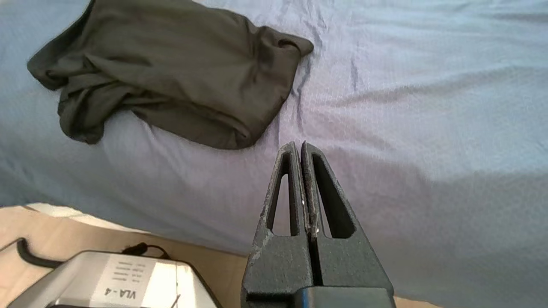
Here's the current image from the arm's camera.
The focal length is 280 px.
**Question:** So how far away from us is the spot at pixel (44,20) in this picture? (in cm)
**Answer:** 48 cm, roughly.

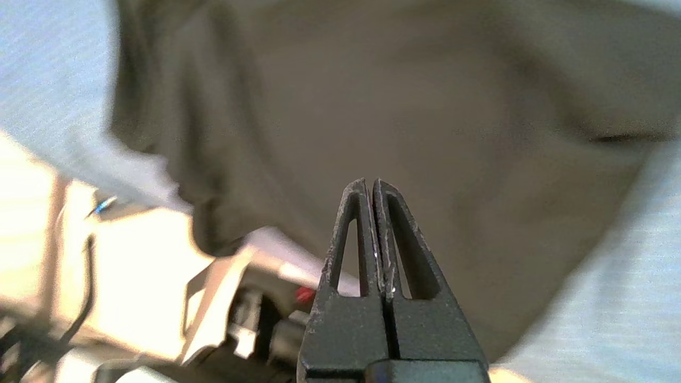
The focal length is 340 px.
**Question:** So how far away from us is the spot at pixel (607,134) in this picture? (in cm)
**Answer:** 17 cm, roughly.

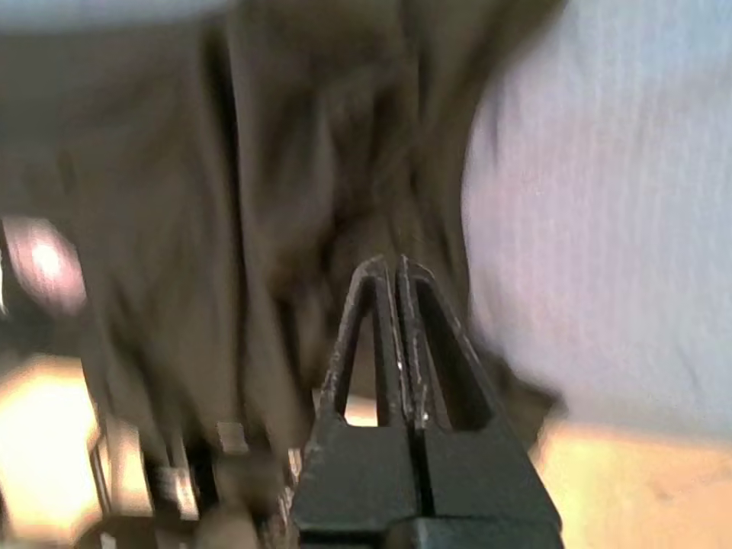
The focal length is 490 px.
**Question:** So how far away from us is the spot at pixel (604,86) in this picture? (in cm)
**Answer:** 18 cm, roughly.

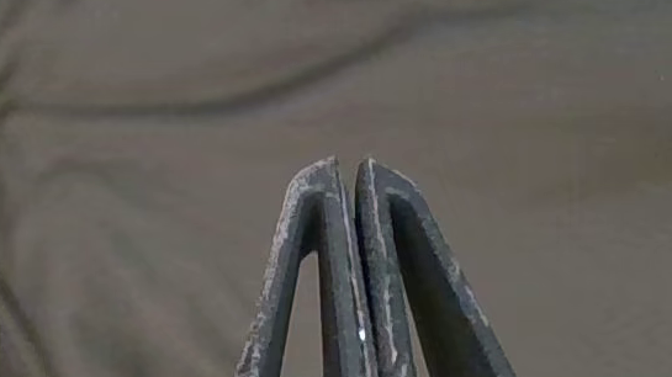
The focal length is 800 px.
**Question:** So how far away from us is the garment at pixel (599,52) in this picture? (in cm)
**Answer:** 20 cm, roughly.

